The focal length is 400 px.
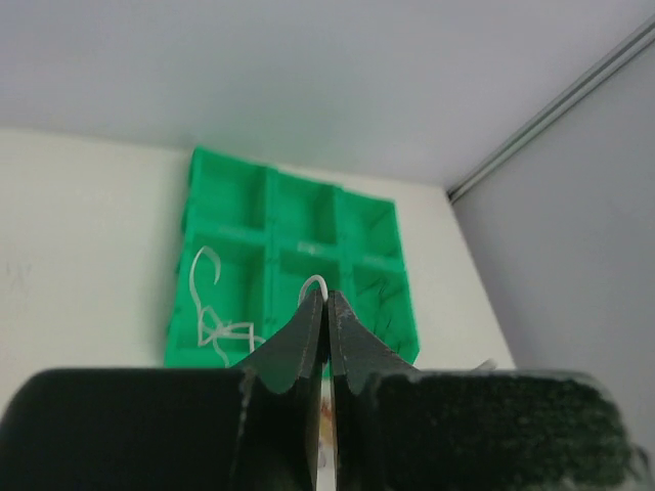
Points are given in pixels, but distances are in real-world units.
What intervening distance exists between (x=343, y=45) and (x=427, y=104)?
0.22 metres

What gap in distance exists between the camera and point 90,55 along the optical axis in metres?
0.50

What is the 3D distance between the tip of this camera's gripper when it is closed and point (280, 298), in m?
0.49

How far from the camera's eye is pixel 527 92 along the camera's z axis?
74.8cm

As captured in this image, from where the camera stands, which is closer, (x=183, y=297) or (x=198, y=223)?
(x=183, y=297)

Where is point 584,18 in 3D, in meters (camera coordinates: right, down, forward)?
(0.399, -0.365, 0.622)

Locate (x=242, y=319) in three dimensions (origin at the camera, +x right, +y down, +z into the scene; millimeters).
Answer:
(-128, 98, 583)

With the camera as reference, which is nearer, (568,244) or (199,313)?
(199,313)

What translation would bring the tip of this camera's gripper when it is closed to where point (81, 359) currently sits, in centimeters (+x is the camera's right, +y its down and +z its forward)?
(-29.3, 11.0, 32.1)

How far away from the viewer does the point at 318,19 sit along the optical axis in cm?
52.3

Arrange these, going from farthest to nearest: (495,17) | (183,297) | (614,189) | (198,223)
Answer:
1. (614,189)
2. (495,17)
3. (198,223)
4. (183,297)

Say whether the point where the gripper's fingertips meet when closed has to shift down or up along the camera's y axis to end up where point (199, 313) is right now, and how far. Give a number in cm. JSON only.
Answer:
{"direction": "down", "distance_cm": 6.8}

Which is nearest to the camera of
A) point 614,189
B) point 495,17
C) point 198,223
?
point 198,223

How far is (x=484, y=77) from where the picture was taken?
0.69m

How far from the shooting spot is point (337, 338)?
0.316ft

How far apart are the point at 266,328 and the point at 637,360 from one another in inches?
24.82

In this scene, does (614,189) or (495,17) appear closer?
(495,17)

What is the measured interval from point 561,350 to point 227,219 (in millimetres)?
681

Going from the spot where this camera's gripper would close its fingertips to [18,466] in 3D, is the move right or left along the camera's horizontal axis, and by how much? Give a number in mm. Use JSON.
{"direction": "left", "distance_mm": 21}

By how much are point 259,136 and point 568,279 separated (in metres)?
0.64

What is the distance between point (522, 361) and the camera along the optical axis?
0.85 meters

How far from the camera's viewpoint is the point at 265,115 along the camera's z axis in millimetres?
651

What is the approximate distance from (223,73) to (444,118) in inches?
16.39

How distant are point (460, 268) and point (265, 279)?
49.3 centimetres

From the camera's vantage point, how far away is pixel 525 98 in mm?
761

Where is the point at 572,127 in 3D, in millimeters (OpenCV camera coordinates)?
(469, -241, 769)

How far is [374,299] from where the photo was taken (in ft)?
2.32
